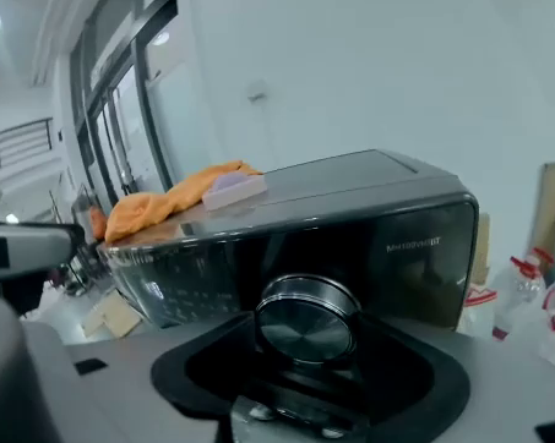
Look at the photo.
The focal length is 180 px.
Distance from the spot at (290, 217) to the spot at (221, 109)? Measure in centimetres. 104.2 centimeters
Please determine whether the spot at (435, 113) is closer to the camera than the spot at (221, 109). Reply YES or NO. YES
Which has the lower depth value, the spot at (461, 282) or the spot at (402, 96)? the spot at (461, 282)
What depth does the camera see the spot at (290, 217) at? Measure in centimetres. 10.4 centimeters
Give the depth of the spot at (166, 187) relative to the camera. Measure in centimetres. 173.9 centimeters
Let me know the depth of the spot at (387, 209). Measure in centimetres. 7.9 centimeters
